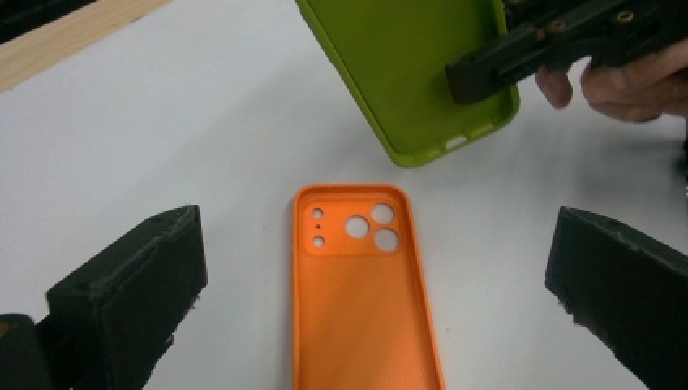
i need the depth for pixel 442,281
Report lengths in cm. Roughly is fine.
Maybe 22 cm.
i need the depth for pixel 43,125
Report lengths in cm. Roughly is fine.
Maybe 26 cm.
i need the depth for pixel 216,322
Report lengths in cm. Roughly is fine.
Maybe 19 cm.
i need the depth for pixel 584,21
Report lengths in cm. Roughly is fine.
Maybe 14 cm.
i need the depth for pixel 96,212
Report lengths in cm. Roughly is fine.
Maybe 22 cm.
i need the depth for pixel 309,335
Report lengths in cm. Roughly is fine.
Maybe 19 cm.
